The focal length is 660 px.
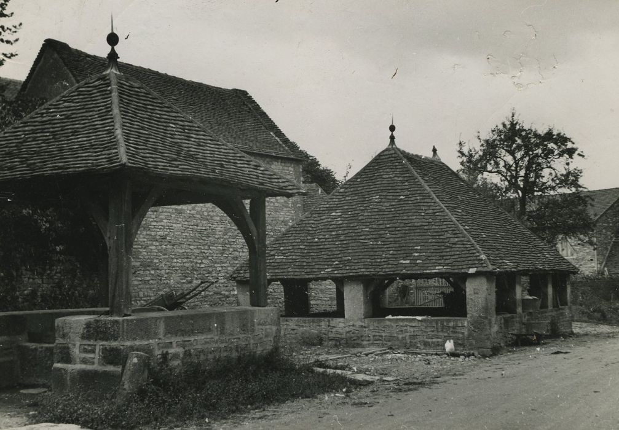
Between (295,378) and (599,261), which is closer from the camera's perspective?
(295,378)

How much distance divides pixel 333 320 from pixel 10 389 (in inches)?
293

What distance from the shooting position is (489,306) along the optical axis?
1379 centimetres

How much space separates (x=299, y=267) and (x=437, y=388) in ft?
22.8

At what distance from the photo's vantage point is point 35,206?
16969 mm

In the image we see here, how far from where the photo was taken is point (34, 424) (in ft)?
22.3

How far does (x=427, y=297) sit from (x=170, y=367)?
80.8 ft

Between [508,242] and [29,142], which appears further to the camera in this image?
[508,242]

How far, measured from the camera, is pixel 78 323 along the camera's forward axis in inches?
307

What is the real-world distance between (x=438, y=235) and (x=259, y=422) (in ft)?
29.9

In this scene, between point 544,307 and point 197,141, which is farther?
point 544,307

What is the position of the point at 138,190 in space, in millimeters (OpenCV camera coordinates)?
(-2293, -334, 8922)

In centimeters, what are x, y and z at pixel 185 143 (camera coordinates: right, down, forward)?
(-173, -101, 934)

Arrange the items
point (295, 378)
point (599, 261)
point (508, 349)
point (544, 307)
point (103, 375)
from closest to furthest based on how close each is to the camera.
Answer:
1. point (103, 375)
2. point (295, 378)
3. point (508, 349)
4. point (544, 307)
5. point (599, 261)

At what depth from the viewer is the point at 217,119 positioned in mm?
25312

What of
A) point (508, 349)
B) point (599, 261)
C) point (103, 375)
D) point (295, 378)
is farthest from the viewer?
point (599, 261)

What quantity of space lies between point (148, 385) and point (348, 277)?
25.7 ft

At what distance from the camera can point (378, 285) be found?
52.7 feet

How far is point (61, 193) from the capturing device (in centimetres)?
900

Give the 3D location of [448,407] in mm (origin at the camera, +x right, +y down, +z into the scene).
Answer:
(1568, 2175, 7504)

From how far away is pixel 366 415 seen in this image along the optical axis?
7.15 meters

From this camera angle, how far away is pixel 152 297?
68.0 feet

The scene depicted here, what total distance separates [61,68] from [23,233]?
6251 millimetres
